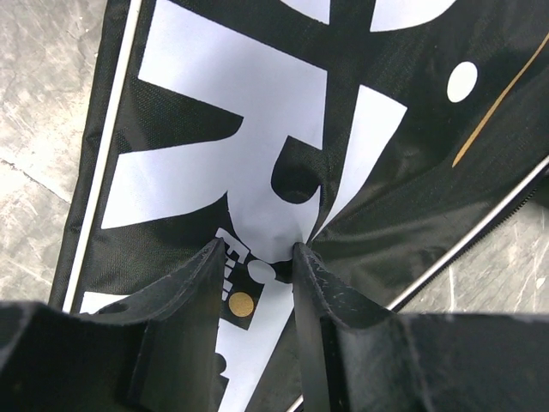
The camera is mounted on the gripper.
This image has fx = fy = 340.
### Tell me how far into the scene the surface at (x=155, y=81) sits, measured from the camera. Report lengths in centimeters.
The surface at (x=155, y=81) sits about 12.9 cm away.

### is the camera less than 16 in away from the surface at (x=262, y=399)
Yes

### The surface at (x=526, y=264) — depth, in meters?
The surface at (x=526, y=264) sits about 0.241 m away.

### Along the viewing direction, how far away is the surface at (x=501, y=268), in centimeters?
It's roughly 23.4 cm from the lens.

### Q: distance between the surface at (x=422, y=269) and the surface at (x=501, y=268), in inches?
Close to 2.9 in.

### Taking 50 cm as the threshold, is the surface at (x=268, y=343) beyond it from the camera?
No

